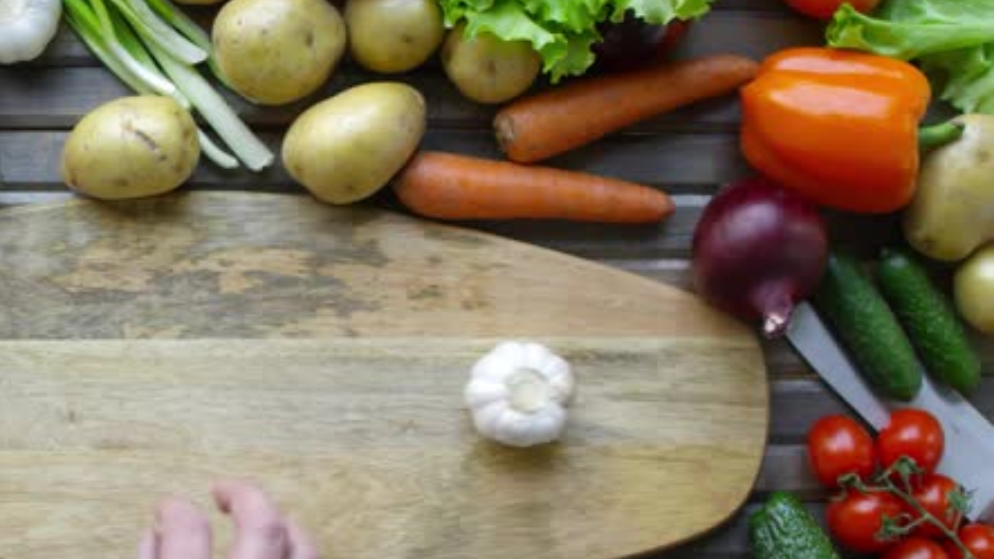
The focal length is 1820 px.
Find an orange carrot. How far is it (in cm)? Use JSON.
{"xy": [521, 191], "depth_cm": 95.3}
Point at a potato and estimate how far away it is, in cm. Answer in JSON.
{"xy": [355, 140], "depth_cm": 91.8}
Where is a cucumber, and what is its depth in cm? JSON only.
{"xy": [867, 328], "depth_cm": 94.4}
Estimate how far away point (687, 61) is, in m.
0.958
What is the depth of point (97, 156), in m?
0.927
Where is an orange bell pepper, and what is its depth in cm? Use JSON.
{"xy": [838, 126], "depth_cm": 91.3}
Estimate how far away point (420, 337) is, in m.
0.955
